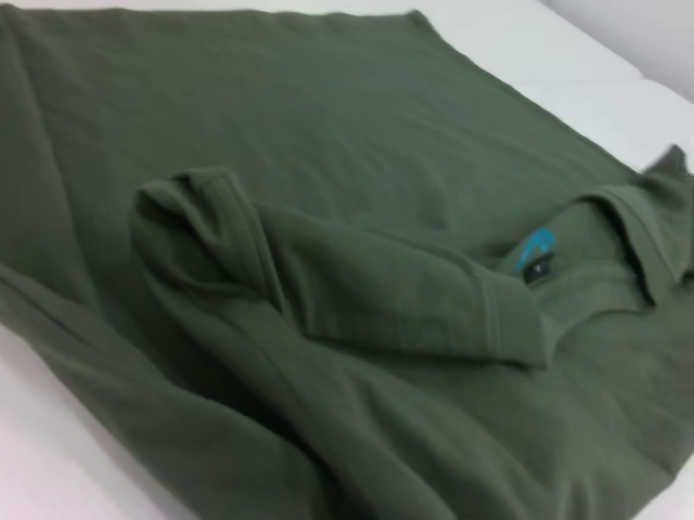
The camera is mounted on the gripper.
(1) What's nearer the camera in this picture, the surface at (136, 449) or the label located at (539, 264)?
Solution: Of the surface at (136, 449) and the label located at (539, 264), the shallower in depth is the surface at (136, 449).
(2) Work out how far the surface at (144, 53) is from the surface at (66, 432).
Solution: Measured in 3D, the distance from the surface at (144, 53) to the surface at (66, 432) is 27.8cm.
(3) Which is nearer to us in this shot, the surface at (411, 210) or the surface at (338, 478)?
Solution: In the comparison between the surface at (411, 210) and the surface at (338, 478), the closer to the camera is the surface at (338, 478).
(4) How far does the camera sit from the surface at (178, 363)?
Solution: The distance between the lens and the surface at (178, 363) is 25.0cm.
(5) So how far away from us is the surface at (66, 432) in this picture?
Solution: From the lens, the surface at (66, 432) is about 21.4cm away.
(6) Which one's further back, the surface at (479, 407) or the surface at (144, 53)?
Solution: Out of the surface at (479, 407) and the surface at (144, 53), the one further from the camera is the surface at (144, 53).
